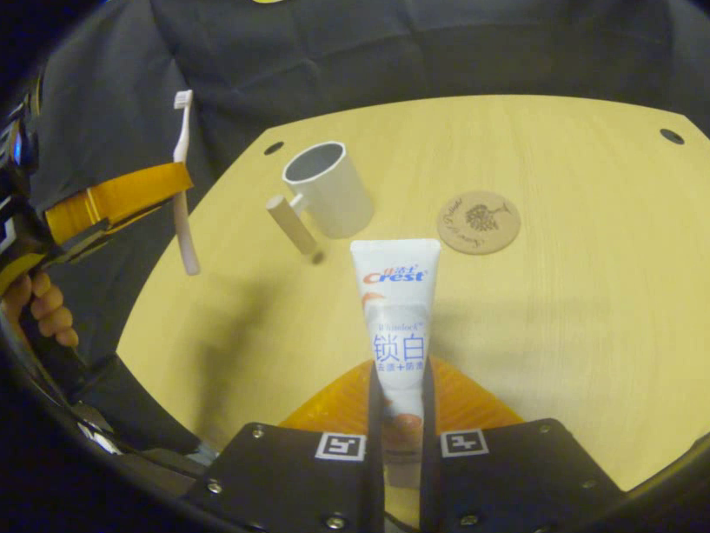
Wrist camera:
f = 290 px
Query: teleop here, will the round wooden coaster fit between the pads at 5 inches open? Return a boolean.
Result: true
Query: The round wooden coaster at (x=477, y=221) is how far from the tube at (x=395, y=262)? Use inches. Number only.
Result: 7.9
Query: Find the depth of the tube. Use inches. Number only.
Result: 4.8
